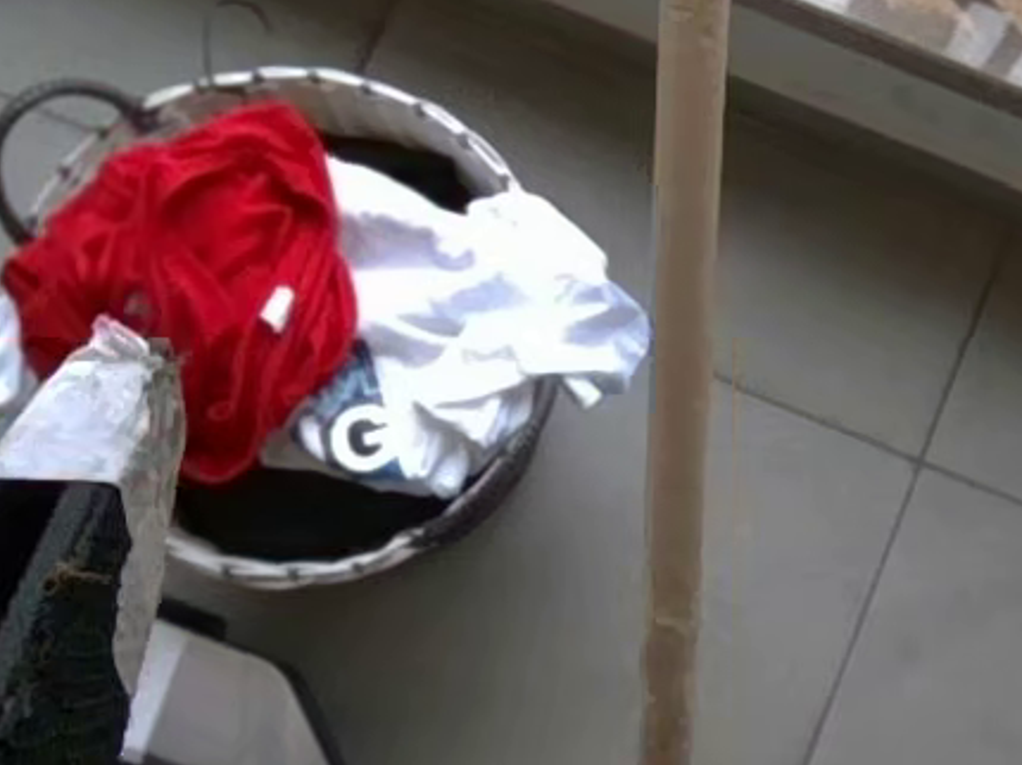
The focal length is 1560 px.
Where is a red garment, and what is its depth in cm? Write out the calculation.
Position in the image: (193, 234)
Edge pixels: (96, 171), (315, 390)
Span in pixels = √((315 − 96)² + (390 − 171)²) = 310 px
True span ≈ 20.1 cm
Depth = focal length × true span ÷ span in pixels = 1560 × 20.1 ÷ 310 = 101.1 cm
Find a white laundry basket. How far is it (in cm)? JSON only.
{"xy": [362, 108], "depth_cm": 112.0}
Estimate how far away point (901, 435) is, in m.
1.397
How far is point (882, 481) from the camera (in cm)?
139.4
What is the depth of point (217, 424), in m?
1.002
